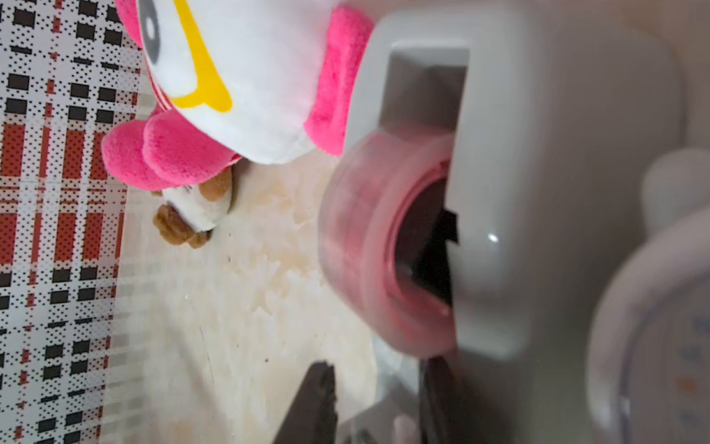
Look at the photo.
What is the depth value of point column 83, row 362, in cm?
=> 72.8
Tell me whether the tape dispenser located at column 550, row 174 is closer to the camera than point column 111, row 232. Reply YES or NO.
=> YES
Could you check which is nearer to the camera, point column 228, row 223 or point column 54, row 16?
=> point column 228, row 223
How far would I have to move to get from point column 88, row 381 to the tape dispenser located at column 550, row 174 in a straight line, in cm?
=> 84.5
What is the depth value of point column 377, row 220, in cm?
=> 7.7
